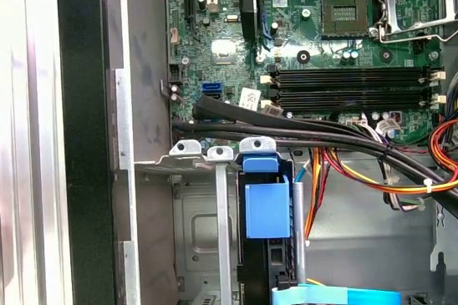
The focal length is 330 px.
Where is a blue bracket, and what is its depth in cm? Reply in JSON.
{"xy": [302, 294], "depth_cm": 15.7}
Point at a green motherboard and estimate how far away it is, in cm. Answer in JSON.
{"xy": [209, 48], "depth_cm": 29.3}
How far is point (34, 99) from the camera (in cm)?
30.8
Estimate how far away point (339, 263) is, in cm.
31.8
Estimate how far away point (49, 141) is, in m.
0.310
